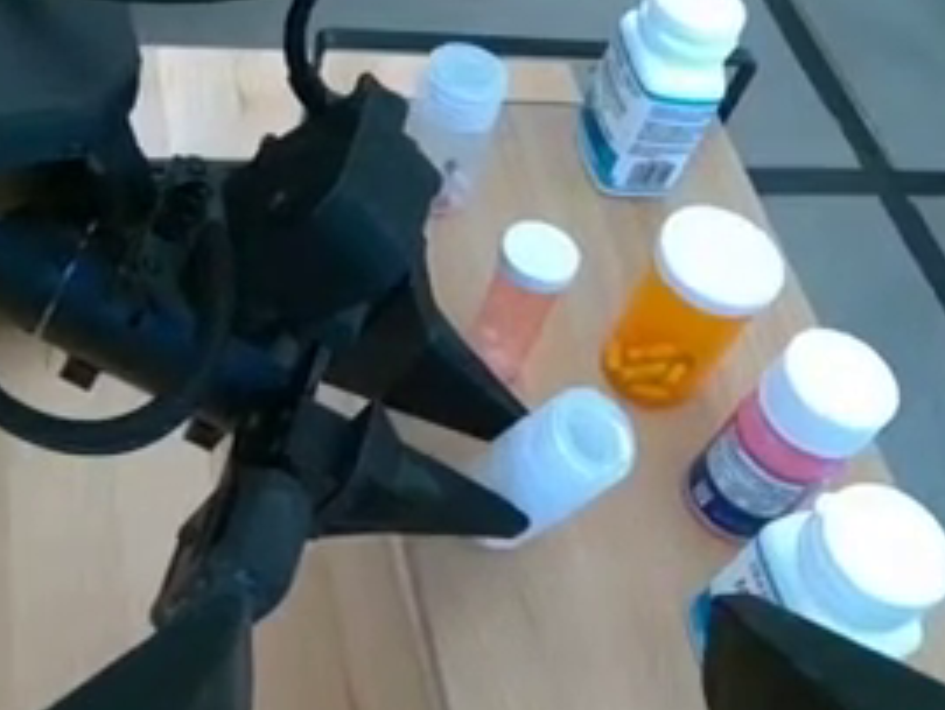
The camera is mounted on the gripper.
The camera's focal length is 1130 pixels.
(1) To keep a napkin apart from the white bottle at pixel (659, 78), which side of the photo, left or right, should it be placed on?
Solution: left
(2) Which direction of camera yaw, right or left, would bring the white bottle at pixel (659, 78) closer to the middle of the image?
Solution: right
